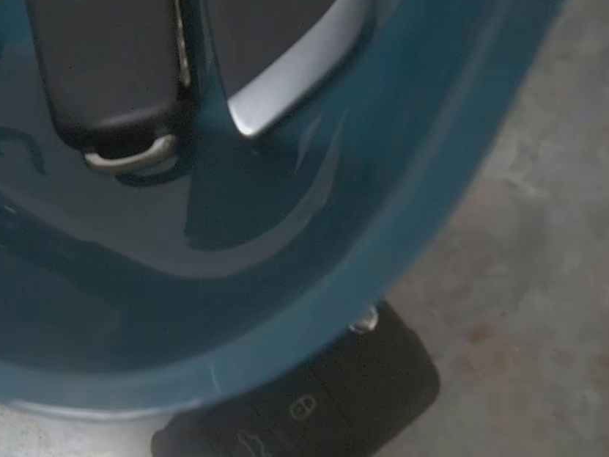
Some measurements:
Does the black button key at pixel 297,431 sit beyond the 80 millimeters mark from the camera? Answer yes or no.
yes
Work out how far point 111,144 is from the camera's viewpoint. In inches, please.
4 inches
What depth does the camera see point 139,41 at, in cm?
11 centimeters
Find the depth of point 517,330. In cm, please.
12 centimeters
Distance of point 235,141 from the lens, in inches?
5 inches
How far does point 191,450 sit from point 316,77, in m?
0.08 meters
